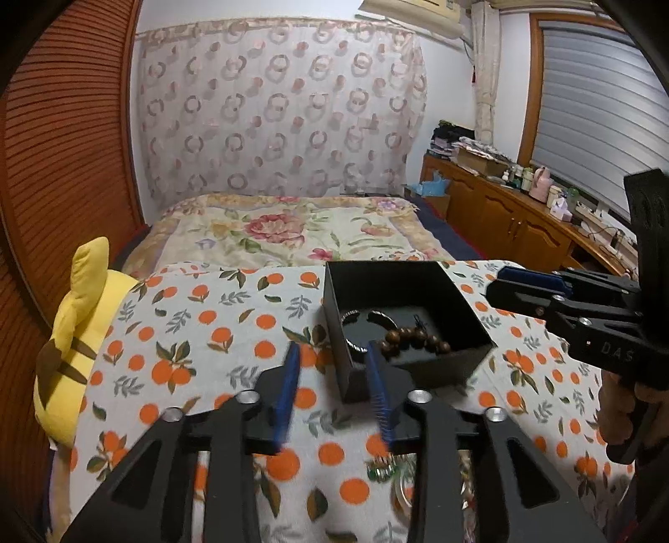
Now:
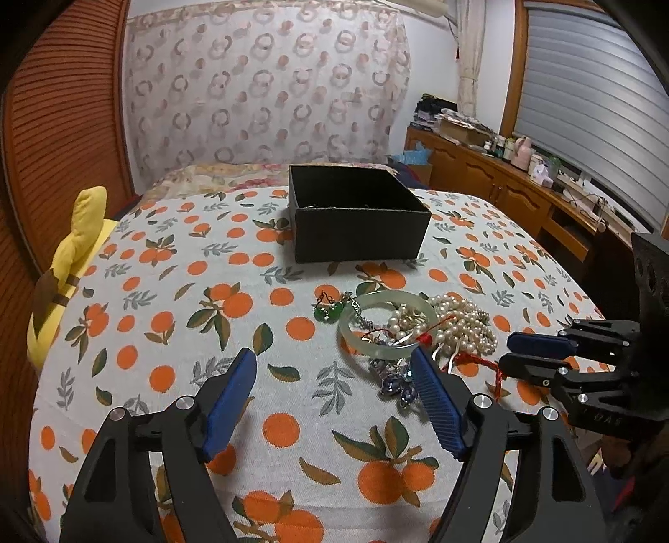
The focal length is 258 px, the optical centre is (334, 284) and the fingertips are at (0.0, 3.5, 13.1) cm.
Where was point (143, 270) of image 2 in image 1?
[159, 394]
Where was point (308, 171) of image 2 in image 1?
[349, 269]
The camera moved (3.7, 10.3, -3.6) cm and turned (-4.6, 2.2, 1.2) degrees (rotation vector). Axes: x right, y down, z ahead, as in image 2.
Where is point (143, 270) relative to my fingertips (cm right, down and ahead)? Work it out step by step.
Same point in image 1: (159, 394)
Lens distortion: too large to triangulate
Estimated depth ≈ 21.1 cm
Right of the camera ≈ -19.6 cm
Down from the camera ≈ -1.5 cm
Offset = (right, down, depth) - fingertips = (-19.6, -1.5, 21.1) - (0.0, 3.5, 13.1) = (-19.6, -5.0, 8.0) cm
If I closed now, would that point be between the fingertips? no
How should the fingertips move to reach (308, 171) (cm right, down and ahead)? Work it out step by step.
Same point in image 1: (349, 269)
Lens distortion: too large to triangulate
Estimated depth ≈ 29.5 cm
Right of the camera ≈ -3.2 cm
Down from the camera ≈ -14.0 cm
Offset = (right, down, depth) - fingertips = (-3.2, -14.0, 29.5) - (0.0, 3.5, 13.1) = (-3.2, -17.5, 16.4) cm
If I closed now, would that point be between the fingertips? no
